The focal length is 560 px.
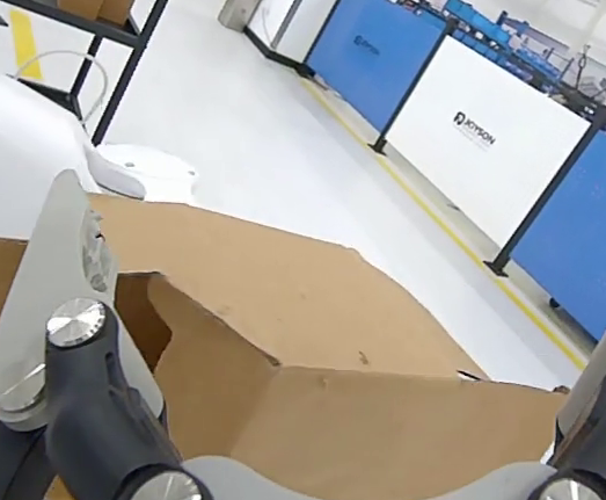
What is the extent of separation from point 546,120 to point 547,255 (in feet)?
2.272

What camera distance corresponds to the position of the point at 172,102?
8.787 feet

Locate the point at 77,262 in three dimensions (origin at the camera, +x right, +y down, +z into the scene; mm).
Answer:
(-39, 2, 106)

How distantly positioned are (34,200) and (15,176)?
0.054 feet

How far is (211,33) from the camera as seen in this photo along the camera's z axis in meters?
4.021

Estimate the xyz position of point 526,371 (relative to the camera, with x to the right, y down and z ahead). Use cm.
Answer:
(85.3, 49.5, 226.0)

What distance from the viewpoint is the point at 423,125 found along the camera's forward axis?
329.9cm

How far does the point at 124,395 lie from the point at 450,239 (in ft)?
9.904

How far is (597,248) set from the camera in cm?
258.4

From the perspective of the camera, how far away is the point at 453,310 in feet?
7.806

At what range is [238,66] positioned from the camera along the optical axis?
144.51 inches

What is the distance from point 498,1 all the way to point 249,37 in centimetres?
265.6

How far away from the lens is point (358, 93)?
148.34 inches

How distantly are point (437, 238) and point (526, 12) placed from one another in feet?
11.173

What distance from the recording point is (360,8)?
12.398 ft

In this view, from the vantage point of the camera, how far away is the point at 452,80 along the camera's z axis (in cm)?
312.6

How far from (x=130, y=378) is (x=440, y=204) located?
11.224 feet

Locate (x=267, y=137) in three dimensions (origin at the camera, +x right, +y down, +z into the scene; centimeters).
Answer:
(-22.9, -56.1, 291.8)
